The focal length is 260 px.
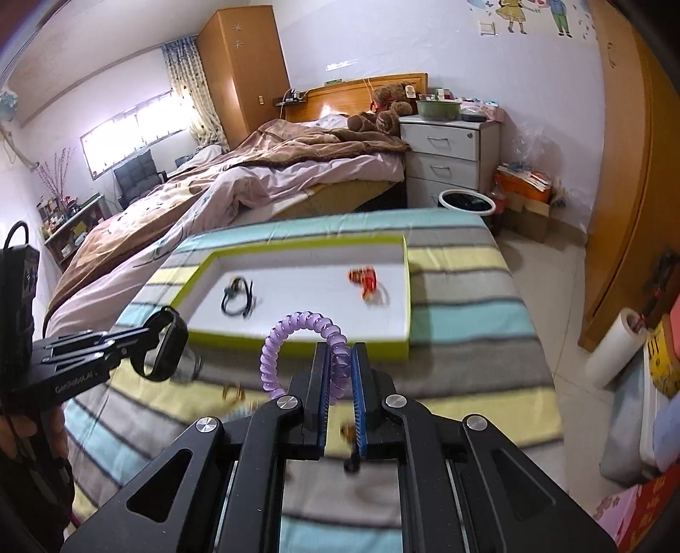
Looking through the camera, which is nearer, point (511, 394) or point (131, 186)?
point (511, 394)

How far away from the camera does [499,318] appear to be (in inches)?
8.67

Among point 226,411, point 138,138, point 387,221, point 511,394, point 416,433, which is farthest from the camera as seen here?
point 138,138

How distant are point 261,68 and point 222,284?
2.50 metres

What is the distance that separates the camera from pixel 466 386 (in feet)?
0.59

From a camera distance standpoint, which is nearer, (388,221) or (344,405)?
(344,405)

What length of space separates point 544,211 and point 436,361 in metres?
1.25

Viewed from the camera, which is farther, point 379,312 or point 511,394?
point 379,312

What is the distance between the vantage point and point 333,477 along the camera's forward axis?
0.15 m

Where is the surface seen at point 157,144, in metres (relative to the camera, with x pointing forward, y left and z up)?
(1.994, 1.923, 1.506)

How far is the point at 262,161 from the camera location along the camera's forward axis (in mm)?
904

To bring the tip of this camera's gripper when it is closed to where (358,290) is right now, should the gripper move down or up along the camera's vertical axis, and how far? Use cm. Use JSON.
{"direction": "up", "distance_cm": 3.1}

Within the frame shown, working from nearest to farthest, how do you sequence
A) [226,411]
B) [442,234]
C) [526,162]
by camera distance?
[226,411] → [442,234] → [526,162]

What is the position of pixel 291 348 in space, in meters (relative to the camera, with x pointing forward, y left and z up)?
(0.224, 0.041, -0.055)

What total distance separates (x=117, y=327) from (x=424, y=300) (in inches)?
18.00

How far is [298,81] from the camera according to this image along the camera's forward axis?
1.90 metres

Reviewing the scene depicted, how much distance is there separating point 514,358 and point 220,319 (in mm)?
315

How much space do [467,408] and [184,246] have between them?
0.56m

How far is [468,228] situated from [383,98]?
1246 mm

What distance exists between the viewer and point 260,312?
29.0 cm

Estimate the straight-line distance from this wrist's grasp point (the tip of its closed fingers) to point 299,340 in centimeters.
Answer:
8.9

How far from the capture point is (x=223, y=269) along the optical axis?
0.38m

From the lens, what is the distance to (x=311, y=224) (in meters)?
0.43

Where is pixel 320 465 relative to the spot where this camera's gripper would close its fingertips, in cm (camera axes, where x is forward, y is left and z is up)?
(2.8, 1.4, -9.4)

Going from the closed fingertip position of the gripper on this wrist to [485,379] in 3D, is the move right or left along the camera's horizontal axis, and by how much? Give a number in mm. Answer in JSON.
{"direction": "right", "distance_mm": 120}

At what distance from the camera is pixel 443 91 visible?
3.684 ft

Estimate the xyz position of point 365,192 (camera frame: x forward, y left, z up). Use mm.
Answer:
(1110, -121, 414)
